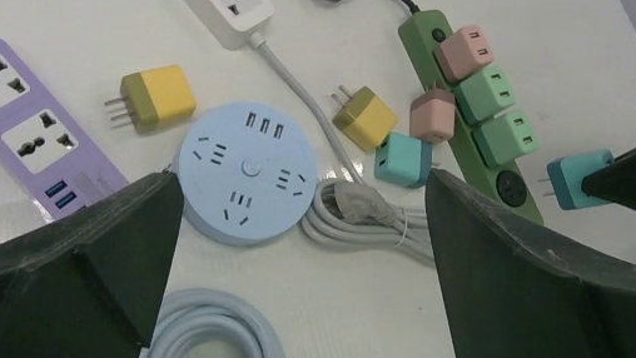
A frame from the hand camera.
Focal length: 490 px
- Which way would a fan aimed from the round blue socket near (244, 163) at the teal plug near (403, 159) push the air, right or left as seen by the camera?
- Right
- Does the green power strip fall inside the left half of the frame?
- No
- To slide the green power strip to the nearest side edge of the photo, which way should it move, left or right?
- Right
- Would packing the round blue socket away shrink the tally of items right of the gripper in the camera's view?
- No
